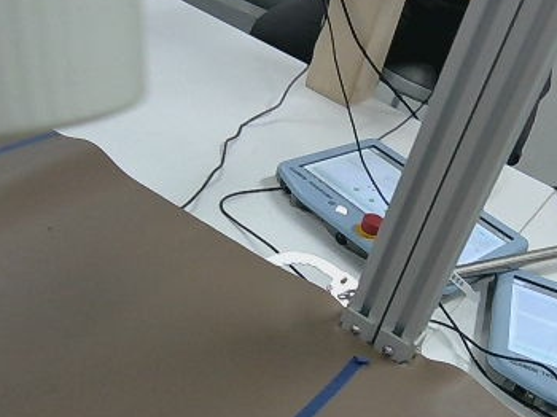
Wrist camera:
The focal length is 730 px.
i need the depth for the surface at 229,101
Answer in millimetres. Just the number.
1180
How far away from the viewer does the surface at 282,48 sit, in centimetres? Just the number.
145.9
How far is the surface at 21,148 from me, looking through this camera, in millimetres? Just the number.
733
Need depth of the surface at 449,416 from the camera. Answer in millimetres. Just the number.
554
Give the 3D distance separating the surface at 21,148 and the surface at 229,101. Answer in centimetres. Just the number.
49.1
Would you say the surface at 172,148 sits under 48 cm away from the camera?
no
